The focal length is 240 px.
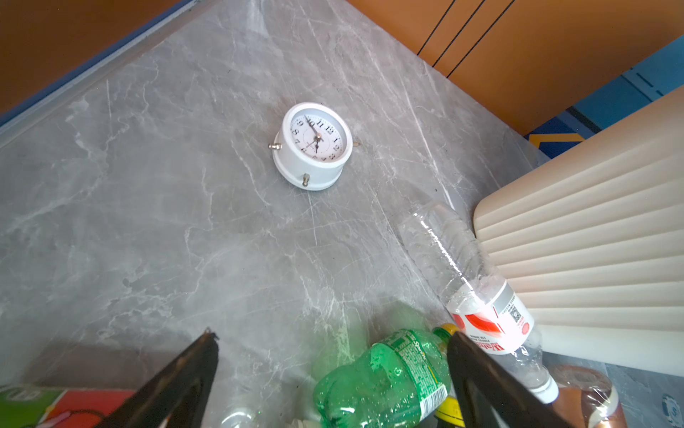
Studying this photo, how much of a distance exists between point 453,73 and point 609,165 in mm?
335

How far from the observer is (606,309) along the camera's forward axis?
212 millimetres

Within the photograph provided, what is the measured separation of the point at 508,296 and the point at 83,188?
0.421 metres

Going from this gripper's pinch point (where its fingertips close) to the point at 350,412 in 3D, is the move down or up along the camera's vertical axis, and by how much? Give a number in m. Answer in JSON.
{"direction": "down", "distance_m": 0.083}

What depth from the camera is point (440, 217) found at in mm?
262

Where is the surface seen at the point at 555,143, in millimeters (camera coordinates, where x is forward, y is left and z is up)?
(489, -454, 126)

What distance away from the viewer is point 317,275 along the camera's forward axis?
0.255 meters

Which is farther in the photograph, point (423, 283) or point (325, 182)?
point (423, 283)

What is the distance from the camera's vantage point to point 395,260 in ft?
0.962

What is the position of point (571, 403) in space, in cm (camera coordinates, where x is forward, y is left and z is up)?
(26.1, -25.9, -19.6)

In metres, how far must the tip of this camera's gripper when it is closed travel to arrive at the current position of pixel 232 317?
0.159

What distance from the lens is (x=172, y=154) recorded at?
24.8cm

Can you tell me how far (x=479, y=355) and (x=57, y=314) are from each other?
0.914 feet

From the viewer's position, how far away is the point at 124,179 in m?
0.226

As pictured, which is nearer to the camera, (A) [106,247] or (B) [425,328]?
(A) [106,247]

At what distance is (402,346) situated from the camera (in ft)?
0.698

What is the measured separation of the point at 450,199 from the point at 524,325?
0.170 metres

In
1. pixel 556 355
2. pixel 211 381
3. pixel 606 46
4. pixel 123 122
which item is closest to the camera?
pixel 211 381

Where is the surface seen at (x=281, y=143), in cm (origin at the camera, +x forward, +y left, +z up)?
(25.3, 5.5, 6.5)

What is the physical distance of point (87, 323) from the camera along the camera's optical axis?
0.185 metres

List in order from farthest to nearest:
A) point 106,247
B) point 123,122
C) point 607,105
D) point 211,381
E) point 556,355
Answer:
point 607,105
point 556,355
point 123,122
point 106,247
point 211,381

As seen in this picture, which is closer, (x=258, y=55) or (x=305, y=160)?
(x=305, y=160)

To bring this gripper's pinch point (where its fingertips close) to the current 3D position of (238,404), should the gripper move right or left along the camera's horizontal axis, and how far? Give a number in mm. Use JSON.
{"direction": "left", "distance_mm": 78}

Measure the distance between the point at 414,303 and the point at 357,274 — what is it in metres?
0.078

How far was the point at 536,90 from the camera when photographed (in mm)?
432

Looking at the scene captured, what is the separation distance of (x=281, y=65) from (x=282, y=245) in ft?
0.791

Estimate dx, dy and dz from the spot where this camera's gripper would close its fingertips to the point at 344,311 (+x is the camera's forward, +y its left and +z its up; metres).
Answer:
(0.159, -0.012, -0.049)
